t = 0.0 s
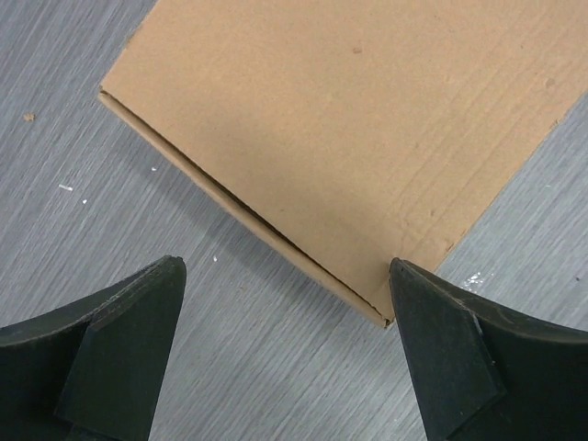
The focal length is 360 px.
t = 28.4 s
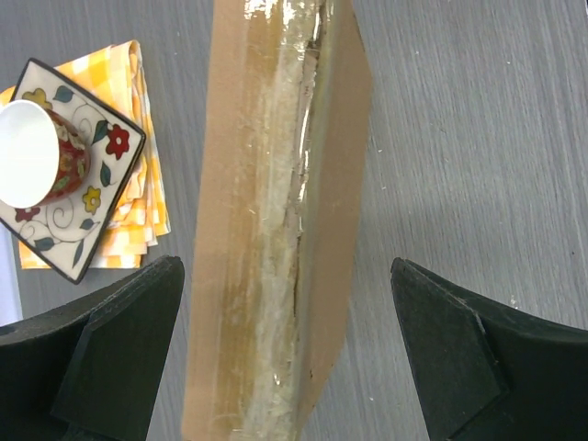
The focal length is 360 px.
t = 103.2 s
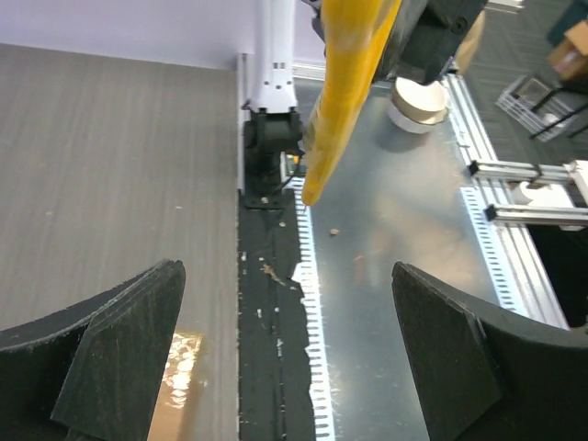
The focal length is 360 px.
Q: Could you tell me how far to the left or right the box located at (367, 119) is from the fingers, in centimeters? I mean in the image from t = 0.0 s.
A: 3.5 cm to the right
